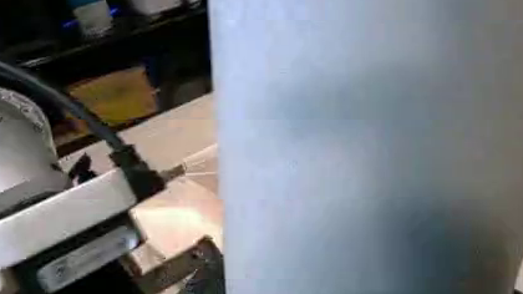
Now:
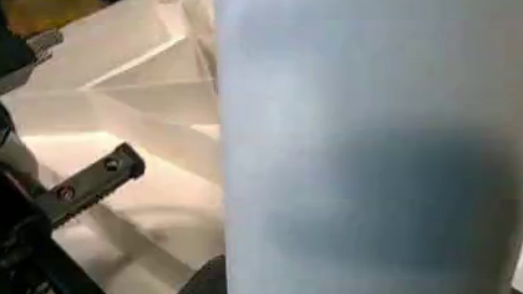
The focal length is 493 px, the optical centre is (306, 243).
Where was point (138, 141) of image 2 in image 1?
[189, 234]
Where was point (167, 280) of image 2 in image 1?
out of view
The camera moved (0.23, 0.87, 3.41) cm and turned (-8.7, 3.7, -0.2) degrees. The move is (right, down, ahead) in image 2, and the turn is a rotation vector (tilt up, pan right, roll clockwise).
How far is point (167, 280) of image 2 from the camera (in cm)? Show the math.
In image 1: out of view, so can't triangulate
Depth ≈ 28.1 cm
